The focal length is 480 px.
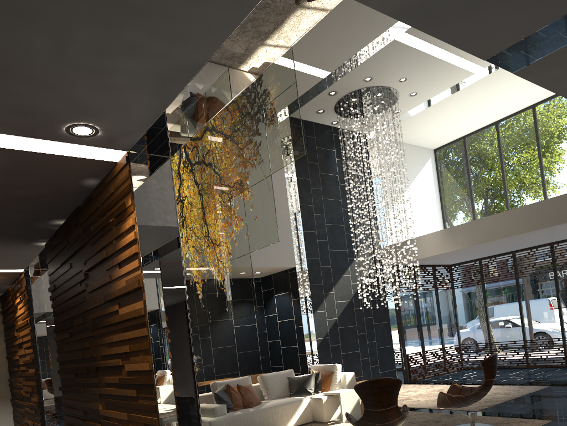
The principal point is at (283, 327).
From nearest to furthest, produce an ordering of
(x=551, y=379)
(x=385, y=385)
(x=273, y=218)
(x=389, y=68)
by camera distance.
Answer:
(x=273, y=218) → (x=385, y=385) → (x=389, y=68) → (x=551, y=379)

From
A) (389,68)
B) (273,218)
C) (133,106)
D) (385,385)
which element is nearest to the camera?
(133,106)

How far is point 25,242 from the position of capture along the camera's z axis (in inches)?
208

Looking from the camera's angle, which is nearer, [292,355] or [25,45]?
[25,45]

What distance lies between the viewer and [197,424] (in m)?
3.37

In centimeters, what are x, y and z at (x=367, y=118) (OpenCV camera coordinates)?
(169, -421, 961)

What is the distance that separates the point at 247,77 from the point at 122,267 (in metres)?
1.65

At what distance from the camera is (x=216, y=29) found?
210 cm

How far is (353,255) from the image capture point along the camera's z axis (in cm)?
1066

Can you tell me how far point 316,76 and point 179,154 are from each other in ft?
14.5

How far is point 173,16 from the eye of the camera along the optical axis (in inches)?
78.0

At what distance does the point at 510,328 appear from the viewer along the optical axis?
11590 mm

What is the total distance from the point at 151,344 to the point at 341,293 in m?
7.48

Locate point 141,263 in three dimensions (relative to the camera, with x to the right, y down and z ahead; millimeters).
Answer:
(-960, -433, 3228)

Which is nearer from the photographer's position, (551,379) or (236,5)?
(236,5)

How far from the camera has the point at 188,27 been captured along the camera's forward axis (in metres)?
2.06

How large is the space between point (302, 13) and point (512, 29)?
1.10m

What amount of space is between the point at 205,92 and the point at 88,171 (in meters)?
1.34

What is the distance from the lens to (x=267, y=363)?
1058cm

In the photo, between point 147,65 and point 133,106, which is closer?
point 147,65

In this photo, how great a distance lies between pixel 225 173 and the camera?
15.0 feet

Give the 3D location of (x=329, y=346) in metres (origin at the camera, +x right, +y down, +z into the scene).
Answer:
(0.97, 0.40, 9.99)

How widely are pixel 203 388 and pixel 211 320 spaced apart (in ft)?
15.8
